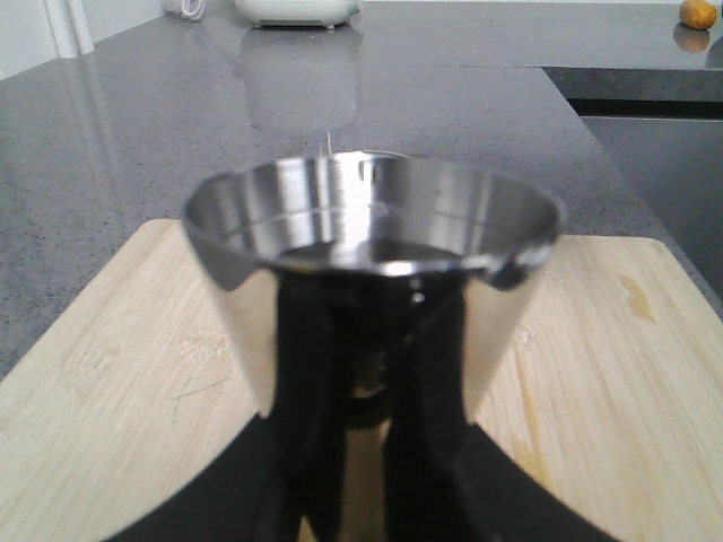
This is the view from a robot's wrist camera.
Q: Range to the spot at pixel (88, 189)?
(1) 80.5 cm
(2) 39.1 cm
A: (2) 39.1 cm
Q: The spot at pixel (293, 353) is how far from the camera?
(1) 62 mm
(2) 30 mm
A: (1) 62 mm
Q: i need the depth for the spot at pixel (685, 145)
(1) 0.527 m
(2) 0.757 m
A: (2) 0.757 m
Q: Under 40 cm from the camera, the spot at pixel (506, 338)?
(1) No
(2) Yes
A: (2) Yes
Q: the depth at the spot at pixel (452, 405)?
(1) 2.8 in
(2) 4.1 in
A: (1) 2.8 in
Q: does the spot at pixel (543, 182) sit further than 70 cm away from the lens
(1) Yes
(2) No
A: (2) No
